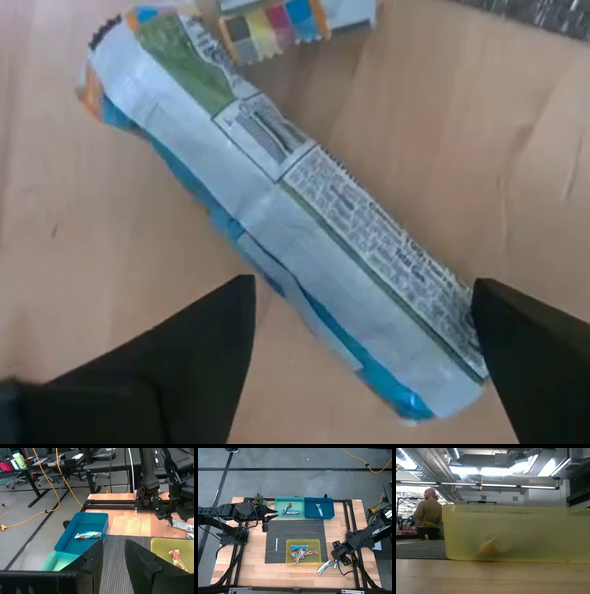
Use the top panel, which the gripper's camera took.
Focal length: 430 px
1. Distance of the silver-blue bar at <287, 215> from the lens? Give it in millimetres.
96 mm
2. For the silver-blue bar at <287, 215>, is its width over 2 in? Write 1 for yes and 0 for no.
0
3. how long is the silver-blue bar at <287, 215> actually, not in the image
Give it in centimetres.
12.1 cm
